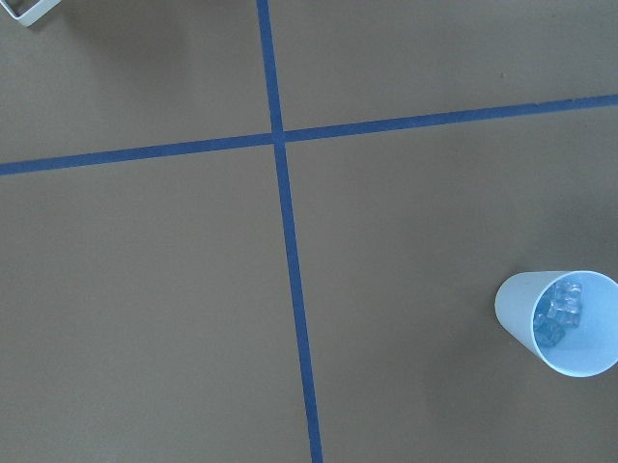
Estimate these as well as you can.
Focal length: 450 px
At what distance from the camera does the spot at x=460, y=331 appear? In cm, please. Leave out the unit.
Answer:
40.7
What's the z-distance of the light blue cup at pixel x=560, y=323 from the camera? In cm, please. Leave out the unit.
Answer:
37.3
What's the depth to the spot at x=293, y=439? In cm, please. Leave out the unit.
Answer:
40.3
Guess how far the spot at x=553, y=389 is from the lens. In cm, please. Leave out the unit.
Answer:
41.2
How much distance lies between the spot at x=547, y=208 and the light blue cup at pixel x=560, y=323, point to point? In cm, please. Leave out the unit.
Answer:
10.4
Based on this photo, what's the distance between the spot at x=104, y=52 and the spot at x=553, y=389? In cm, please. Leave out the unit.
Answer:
50.2
